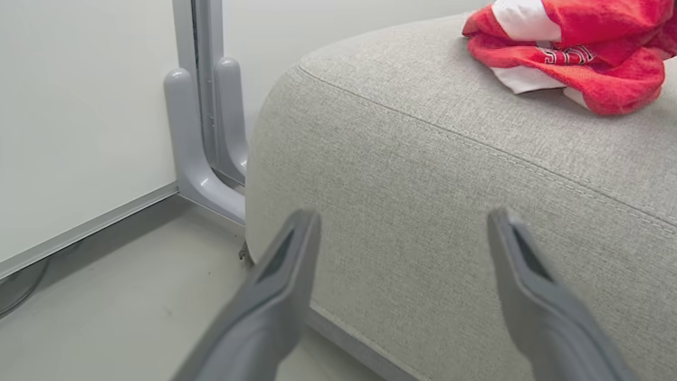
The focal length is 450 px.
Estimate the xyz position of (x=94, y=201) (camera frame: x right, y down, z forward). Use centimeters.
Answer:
(-29.9, 1.3, 60.6)

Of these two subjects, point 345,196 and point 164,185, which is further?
point 164,185

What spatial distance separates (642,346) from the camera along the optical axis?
241mm

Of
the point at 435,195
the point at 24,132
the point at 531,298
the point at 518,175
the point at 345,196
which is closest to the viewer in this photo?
the point at 531,298

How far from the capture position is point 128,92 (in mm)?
582

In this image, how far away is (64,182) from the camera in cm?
56.5

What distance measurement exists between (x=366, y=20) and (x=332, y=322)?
64.7 centimetres

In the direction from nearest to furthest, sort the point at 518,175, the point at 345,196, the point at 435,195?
the point at 518,175
the point at 435,195
the point at 345,196

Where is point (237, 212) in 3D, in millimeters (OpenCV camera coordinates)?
(-141, 31, 671)

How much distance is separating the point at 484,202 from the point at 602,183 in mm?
76

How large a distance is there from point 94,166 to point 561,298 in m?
0.612

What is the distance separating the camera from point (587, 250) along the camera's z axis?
0.833ft

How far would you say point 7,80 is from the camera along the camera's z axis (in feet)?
1.563

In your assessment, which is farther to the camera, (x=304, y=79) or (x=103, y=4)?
(x=103, y=4)

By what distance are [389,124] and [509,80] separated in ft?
0.321

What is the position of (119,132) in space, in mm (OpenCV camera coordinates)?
(-264, -71, 593)

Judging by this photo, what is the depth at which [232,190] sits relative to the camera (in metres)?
0.702

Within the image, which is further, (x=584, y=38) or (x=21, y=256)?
(x=21, y=256)

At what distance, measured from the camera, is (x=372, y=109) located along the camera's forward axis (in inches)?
13.77

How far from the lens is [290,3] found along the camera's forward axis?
2.364ft

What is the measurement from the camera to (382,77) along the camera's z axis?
36.6 centimetres

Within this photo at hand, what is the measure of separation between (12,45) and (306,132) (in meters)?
0.306

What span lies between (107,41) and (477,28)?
1.348ft
